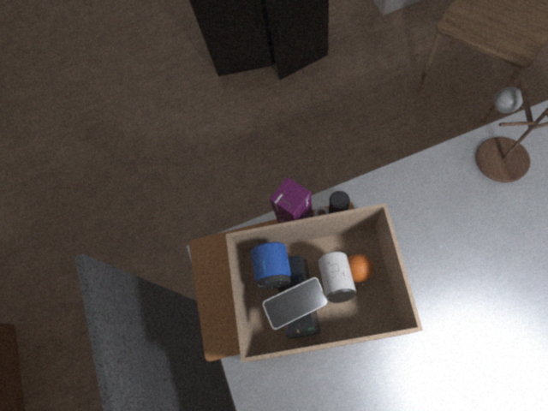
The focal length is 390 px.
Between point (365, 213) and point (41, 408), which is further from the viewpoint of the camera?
point (41, 408)

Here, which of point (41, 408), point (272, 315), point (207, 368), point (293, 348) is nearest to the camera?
point (272, 315)

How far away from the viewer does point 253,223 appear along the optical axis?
1.151 m

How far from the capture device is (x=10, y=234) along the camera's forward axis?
218.3 centimetres

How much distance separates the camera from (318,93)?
2.268 metres

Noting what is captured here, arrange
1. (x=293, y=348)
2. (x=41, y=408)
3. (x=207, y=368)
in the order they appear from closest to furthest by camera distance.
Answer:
(x=293, y=348)
(x=207, y=368)
(x=41, y=408)

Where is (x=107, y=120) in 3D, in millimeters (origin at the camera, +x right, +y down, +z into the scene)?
(-1016, -520, 2381)

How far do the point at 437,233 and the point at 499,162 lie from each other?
27.9 centimetres

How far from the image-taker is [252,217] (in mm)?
2047

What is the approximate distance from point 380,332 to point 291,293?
268 millimetres

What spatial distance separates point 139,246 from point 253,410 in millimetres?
1310

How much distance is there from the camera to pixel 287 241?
108.3cm

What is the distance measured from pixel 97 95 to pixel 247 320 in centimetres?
206.2

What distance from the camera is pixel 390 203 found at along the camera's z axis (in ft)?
3.685

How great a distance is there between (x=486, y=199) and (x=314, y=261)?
20.18 inches

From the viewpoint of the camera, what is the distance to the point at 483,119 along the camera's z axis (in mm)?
2055

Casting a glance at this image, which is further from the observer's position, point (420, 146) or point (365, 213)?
point (420, 146)

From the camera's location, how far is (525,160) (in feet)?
3.629

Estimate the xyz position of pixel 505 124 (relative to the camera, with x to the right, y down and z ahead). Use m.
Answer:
(0.553, -0.193, 0.932)

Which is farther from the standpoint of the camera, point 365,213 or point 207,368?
point 207,368

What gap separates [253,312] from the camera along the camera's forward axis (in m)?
1.058

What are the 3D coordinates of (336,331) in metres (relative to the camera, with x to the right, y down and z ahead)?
(0.161, 0.328, 1.015)

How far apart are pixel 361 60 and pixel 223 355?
1.912 metres
